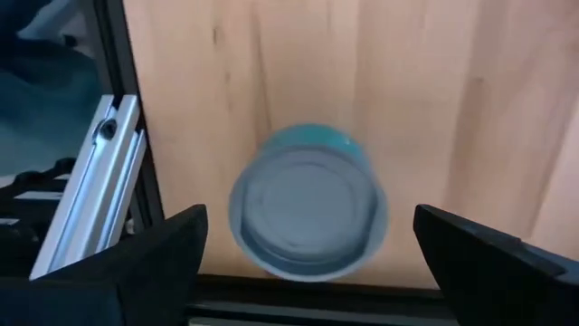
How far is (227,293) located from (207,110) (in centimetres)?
10.3

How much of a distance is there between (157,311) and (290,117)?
0.303 feet

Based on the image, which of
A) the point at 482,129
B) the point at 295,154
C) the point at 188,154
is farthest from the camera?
the point at 188,154

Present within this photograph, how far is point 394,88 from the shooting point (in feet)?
0.41

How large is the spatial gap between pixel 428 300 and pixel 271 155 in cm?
12.5

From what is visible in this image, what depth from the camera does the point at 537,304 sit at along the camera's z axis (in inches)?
2.49

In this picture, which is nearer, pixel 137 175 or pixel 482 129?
pixel 482 129

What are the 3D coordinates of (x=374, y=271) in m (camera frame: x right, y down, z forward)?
(0.049, 0.059, 0.163)

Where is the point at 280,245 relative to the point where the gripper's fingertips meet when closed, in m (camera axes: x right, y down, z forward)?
(-0.013, 0.016, 0.016)

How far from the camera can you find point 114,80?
13.5cm

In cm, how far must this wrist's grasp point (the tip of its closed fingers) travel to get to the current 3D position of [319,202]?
1.0

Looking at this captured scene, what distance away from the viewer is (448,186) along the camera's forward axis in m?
0.14

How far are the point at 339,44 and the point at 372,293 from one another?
5.23 inches

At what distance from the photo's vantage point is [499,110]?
124 millimetres

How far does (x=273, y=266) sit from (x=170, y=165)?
75mm

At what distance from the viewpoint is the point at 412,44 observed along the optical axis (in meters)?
0.12

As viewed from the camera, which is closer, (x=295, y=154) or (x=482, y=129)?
(x=295, y=154)

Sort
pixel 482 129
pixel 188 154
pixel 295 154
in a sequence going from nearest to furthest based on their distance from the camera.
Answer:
pixel 295 154
pixel 482 129
pixel 188 154

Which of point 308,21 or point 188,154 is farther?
point 188,154

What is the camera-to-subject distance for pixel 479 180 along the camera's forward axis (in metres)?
0.14

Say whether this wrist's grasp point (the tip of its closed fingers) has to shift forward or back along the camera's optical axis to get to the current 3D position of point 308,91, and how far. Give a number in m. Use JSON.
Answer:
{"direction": "forward", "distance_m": 0.022}

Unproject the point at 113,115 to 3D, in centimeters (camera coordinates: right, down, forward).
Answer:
(-8.2, -2.3, 13.7)

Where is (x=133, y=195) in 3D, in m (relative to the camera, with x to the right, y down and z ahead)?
(-0.081, 0.016, 0.154)

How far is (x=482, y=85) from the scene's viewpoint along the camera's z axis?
121 millimetres

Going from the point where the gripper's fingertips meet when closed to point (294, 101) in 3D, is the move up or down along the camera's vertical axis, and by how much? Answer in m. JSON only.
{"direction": "up", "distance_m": 0.047}

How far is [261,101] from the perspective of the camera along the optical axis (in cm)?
13.5

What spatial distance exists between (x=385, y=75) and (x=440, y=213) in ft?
0.20
